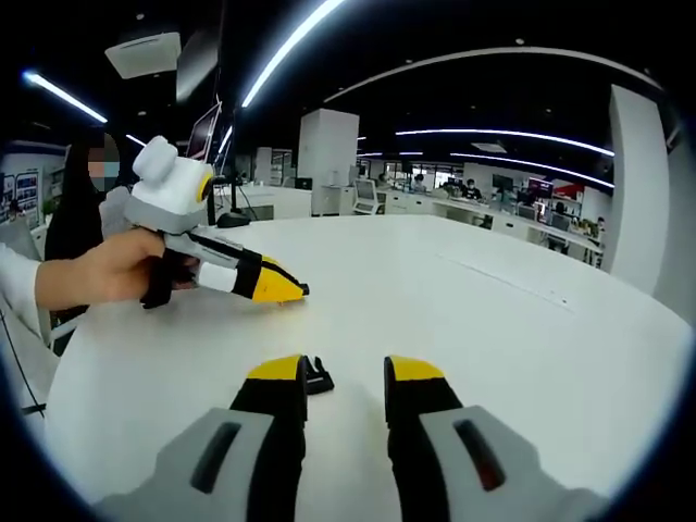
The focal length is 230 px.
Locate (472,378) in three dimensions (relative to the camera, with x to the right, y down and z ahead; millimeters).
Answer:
(93, 88, 133)

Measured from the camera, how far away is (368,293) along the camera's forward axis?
0.857 ft

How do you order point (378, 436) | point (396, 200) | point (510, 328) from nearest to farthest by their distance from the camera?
point (378, 436) → point (510, 328) → point (396, 200)

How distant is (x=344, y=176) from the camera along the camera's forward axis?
461.1 cm

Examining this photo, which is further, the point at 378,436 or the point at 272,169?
the point at 272,169

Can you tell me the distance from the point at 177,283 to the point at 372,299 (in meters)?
0.201

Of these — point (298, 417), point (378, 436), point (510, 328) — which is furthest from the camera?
point (510, 328)

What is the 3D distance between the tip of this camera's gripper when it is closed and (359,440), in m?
0.054

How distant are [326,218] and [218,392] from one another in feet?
2.131

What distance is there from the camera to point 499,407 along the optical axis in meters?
0.104

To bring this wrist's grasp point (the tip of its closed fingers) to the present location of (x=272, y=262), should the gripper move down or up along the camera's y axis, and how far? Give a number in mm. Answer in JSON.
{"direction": "up", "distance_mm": 53}

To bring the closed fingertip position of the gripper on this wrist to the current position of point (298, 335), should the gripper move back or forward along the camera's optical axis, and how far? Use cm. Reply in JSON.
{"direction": "forward", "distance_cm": 5.3}

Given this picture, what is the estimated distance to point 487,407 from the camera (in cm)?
10.6

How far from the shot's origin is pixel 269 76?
8.926ft

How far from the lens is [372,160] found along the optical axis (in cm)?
563.3

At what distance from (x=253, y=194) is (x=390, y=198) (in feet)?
6.472

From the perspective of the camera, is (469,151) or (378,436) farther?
(469,151)

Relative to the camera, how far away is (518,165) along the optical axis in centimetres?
391.9

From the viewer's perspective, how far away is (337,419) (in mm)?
108

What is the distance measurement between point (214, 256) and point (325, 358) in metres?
0.123

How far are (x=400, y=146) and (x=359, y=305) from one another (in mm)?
6119

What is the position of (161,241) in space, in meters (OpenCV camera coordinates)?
(-0.153, -0.015, 0.142)

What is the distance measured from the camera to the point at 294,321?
0.199 metres

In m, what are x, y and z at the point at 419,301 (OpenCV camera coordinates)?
(0.081, 0.047, 0.245)

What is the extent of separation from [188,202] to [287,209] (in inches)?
78.29

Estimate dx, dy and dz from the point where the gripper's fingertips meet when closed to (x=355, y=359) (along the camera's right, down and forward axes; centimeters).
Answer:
(-0.5, 1.9, 3.1)

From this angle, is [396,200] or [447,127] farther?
[447,127]
